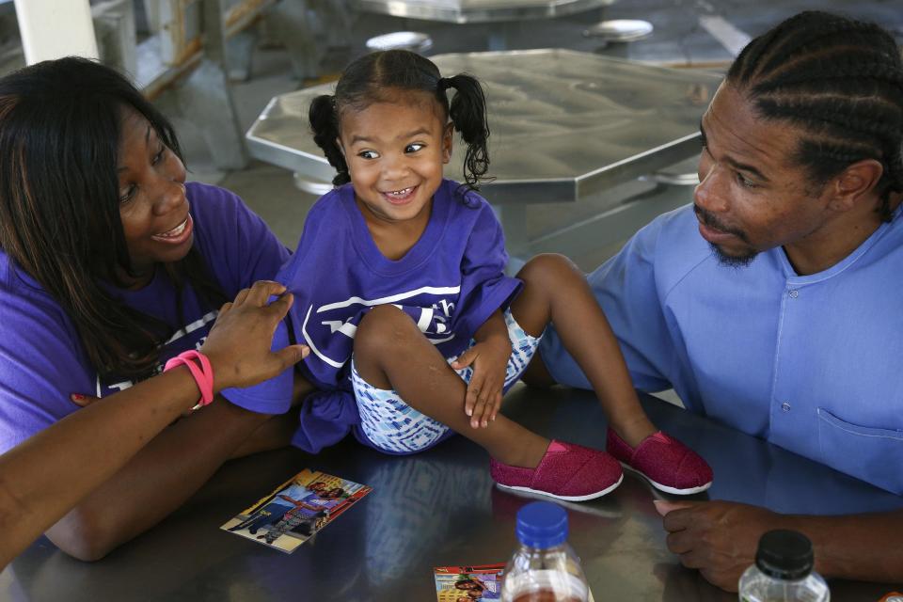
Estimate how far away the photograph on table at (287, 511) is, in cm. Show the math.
Edges: (221, 528), (370, 489)
Real span ≈ 25.5 cm
Span in pixels = √((370 - 221)² + (528 - 489)²) = 154 px
Focal length ≈ 960 px
Depth = focal length · real span / span in pixels = 960 · 25.5 / 154 = 159.0 cm
